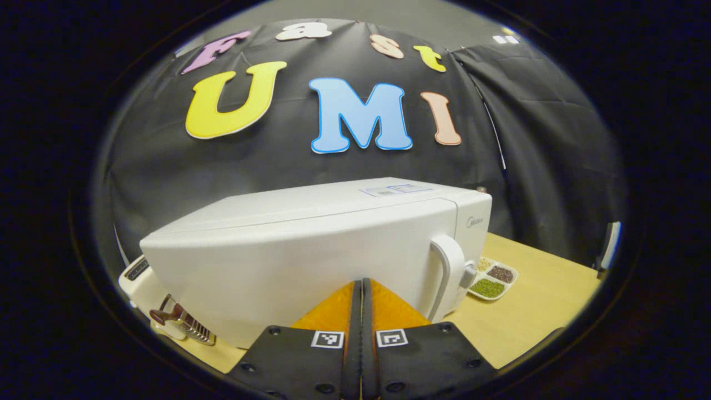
1. distance from camera to point (469, 131)?
0.697 m
2. distance from camera to point (303, 231)?
0.124 m
3. distance from camera to point (208, 195)?
0.368 m
4. distance from camera to point (218, 273)?
0.110 m
